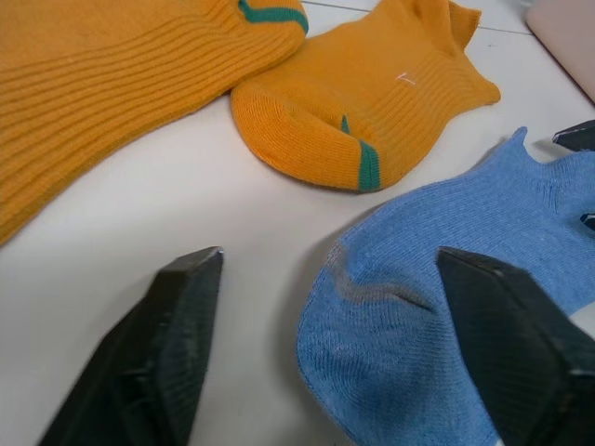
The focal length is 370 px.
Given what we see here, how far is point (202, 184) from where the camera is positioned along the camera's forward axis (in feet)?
0.390

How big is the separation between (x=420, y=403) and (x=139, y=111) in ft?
0.391

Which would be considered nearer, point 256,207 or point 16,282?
point 16,282

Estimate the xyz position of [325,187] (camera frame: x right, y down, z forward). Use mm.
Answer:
(11, -13, 139)

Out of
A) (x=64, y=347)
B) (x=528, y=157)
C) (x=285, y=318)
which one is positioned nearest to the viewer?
(x=64, y=347)

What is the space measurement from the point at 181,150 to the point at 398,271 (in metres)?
0.082

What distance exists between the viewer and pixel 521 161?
185 mm

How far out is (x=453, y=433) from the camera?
9.5 centimetres

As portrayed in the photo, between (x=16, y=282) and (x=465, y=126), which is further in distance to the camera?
(x=465, y=126)

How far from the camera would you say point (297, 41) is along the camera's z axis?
155 millimetres

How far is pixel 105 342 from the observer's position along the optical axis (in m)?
0.064

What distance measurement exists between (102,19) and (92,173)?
58mm

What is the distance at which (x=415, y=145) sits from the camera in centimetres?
16.3

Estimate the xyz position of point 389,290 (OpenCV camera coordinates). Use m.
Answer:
(0.028, 0.021, 0.111)

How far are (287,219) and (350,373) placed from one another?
5.3 cm

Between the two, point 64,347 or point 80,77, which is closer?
point 64,347

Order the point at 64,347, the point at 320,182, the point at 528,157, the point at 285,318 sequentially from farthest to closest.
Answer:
the point at 528,157, the point at 320,182, the point at 285,318, the point at 64,347

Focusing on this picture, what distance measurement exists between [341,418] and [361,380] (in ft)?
0.034

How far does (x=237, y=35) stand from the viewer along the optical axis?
14.7 cm

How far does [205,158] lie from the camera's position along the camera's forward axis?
12.4 centimetres

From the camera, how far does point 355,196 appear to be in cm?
14.2

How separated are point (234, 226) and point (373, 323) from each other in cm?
5.1

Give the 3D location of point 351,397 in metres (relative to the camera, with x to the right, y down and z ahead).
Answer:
(0.014, 0.044, 0.091)
